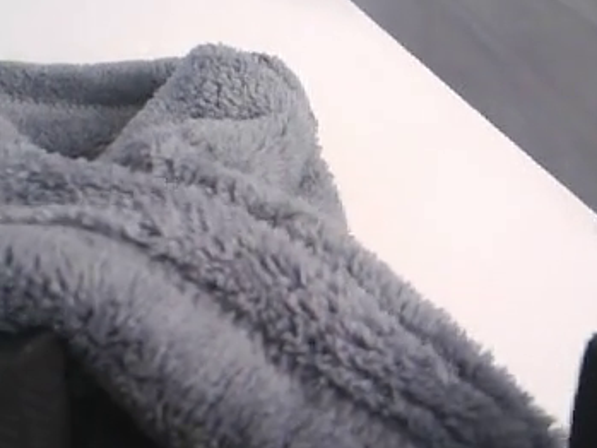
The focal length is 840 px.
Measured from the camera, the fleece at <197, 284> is 0.135 m away.
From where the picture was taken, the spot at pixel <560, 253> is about 0.318 m away.
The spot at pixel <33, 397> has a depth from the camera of 0.108 m.
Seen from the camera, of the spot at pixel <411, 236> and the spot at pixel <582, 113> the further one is the spot at pixel <582, 113>.
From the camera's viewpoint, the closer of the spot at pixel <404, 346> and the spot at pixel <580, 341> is the spot at pixel <404, 346>.
